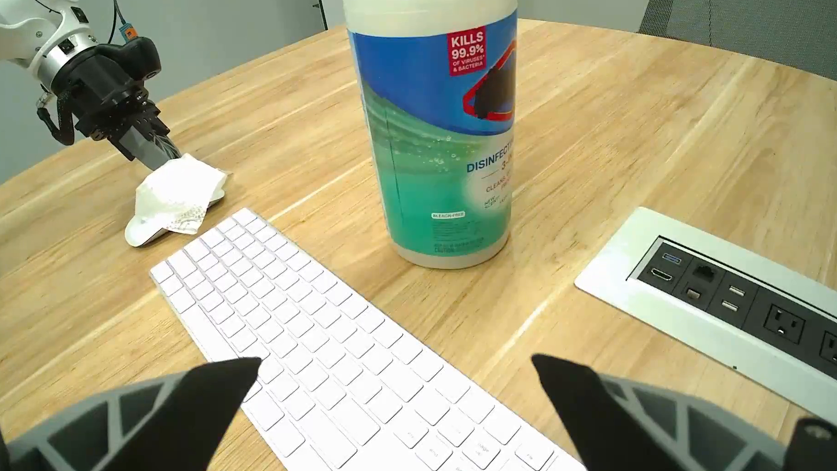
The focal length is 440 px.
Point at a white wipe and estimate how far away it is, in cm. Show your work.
Pixel: (174, 198)
Endpoints: (138, 246), (202, 162)
Size in the image = √((202 − 138)² + (246 − 162)²) = 106 px
Real size ≈ 11.2 cm
Distance from the camera = focal length × real size / size in the image = 440 × 11.2 / 106 = 46.5 cm
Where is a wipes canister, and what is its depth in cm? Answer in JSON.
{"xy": [431, 15], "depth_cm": 23.0}
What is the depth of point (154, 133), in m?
0.468
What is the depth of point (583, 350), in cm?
28.8
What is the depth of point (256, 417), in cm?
27.9
